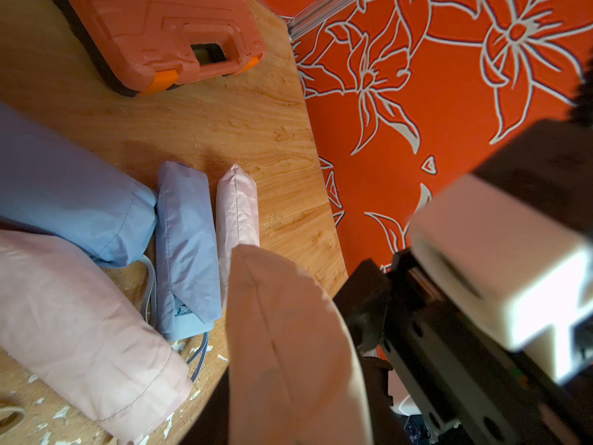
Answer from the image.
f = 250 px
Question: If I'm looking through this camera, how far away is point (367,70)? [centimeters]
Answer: 63.7 centimeters

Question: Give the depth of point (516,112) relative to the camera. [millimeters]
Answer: 513 millimeters

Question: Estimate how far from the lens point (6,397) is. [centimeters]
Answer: 17.9 centimeters

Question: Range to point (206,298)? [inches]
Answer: 10.5 inches

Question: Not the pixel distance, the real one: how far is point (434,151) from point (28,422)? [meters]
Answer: 0.740 meters

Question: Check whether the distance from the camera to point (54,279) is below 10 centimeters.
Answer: No

